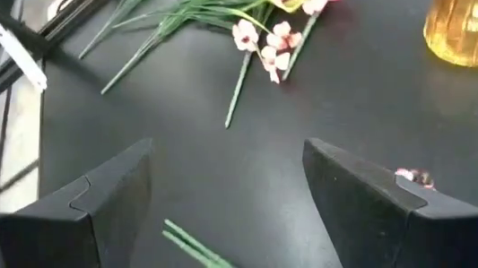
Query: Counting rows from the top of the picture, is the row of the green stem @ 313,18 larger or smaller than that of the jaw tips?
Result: The row number is smaller for the green stem @ 313,18.
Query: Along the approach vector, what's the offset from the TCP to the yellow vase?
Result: 4.4 inches forward.
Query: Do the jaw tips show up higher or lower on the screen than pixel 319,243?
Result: The jaw tips are higher in the picture.
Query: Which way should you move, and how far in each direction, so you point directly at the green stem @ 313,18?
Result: 4.0 inches right and 1.3 inches up, then it's aligned.
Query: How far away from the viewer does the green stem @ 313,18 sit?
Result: That's 12.2 inches.
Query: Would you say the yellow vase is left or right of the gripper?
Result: Easy: right.
